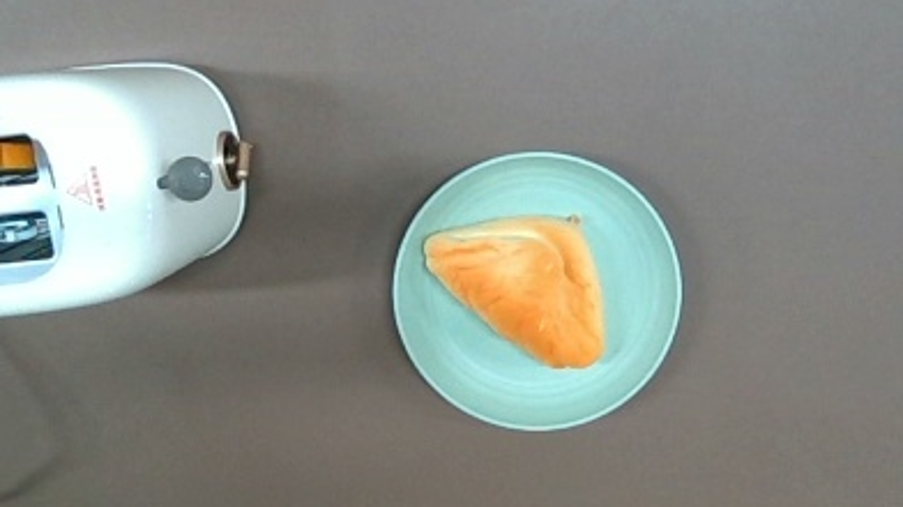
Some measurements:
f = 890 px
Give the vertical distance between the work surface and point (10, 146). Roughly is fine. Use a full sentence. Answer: Relative to the work surface, the height of point (10, 146) is 6 inches.
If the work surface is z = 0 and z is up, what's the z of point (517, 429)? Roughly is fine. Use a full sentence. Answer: Point (517, 429) is 0 inches above the work surface.
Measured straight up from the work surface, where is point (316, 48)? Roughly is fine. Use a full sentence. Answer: Relative to the work surface, the height of point (316, 48) is 0 inches.
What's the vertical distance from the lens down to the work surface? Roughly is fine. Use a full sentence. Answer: The lens's height over the work surface is 25 inches.
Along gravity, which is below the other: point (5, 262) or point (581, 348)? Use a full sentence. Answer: Of point (5, 262) and point (581, 348), point (581, 348) is lower.
